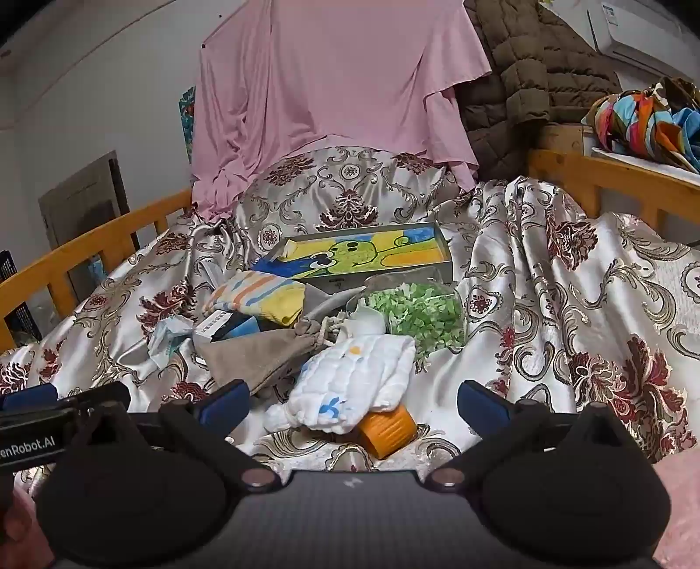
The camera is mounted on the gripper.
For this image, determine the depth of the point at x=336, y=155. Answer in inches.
Close to 35.3 in.

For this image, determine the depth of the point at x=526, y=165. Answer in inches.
Close to 29.7 in.

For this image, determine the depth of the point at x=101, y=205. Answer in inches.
Close to 52.7 in.

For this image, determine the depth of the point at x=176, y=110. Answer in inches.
Close to 45.5 in.

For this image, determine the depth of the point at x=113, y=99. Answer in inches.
Close to 42.9 in.

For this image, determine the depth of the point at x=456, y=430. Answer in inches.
Close to 9.8 in.

